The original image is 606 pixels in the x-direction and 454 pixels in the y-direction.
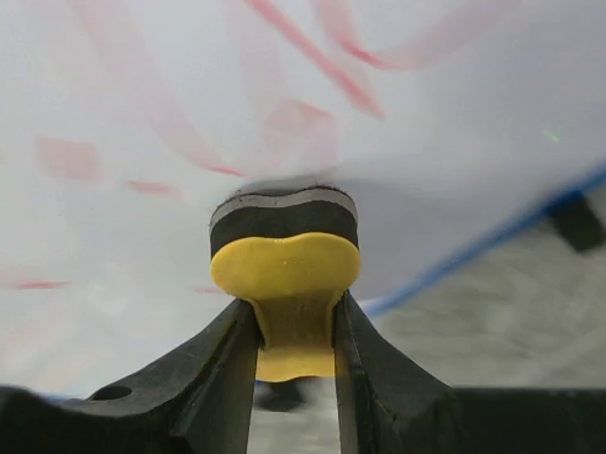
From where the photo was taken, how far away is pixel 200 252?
0.145 meters

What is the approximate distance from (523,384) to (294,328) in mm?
138

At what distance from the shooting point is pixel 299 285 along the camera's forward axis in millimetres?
125

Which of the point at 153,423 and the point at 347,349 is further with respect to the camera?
the point at 347,349

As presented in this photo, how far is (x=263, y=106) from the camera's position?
0.113 m

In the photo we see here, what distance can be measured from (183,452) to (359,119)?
0.083m

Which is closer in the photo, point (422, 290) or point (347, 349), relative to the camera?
point (347, 349)

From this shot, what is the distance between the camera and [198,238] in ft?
0.463

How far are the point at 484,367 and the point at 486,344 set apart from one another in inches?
0.48

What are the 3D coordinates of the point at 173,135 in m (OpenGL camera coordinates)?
(-0.031, 0.022, -0.117)

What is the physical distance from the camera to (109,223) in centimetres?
13.7

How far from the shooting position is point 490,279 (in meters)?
0.199

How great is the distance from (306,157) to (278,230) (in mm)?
20

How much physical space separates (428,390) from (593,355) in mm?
167

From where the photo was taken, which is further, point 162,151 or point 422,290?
point 422,290

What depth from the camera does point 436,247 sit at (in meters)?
0.161

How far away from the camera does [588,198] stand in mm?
178

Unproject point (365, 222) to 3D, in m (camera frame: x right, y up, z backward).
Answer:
(0.020, 0.001, -0.150)

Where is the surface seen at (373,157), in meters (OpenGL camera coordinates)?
(0.018, 0.018, -0.124)

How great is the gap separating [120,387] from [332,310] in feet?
0.215

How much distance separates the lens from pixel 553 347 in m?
0.205

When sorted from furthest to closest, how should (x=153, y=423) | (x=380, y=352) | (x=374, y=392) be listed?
1. (x=380, y=352)
2. (x=374, y=392)
3. (x=153, y=423)

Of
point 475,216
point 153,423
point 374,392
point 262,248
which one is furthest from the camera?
point 475,216
